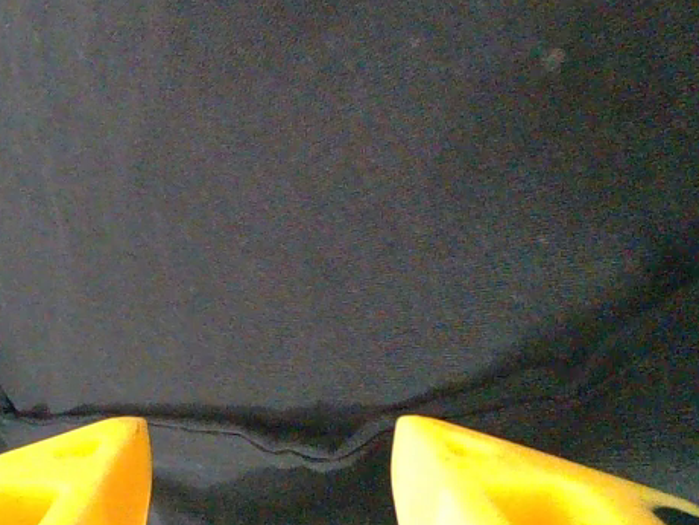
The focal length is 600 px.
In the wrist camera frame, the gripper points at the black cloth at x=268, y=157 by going up.
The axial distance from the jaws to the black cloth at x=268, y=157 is 77 mm.
